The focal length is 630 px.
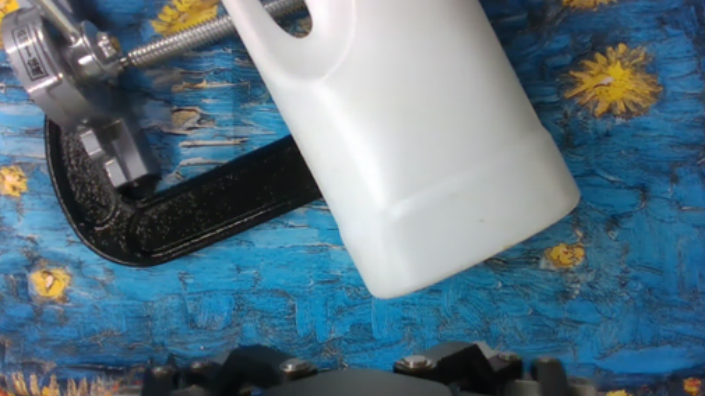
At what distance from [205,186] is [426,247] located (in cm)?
16.8

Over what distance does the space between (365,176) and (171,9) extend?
19.8 centimetres

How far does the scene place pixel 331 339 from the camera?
1.390 feet

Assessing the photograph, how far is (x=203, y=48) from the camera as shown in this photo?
0.412 m

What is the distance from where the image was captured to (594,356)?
0.423m

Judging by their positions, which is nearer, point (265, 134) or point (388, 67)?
point (388, 67)

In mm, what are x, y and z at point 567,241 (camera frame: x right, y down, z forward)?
(144, 29, 420)

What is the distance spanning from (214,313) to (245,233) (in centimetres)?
5.6

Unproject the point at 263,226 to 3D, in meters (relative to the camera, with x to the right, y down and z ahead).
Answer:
(-0.059, 0.019, 0.422)

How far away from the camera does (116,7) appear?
418 mm

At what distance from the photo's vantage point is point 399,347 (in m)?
0.423

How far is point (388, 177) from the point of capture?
12.38 inches

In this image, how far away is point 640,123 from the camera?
1.367 feet

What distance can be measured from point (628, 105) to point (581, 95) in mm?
32

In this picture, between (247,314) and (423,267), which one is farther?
(247,314)

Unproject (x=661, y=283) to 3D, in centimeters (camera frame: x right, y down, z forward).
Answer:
(20.6, 5.7, 42.1)

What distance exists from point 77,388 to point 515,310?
0.293m

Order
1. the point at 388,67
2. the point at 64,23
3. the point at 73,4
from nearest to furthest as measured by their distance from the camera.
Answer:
the point at 388,67, the point at 64,23, the point at 73,4

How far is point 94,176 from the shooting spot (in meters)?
0.407

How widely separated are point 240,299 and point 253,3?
19.2 centimetres

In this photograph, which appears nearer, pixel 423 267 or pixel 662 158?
pixel 423 267

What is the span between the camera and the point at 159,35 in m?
0.418

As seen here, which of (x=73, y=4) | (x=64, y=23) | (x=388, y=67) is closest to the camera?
(x=388, y=67)
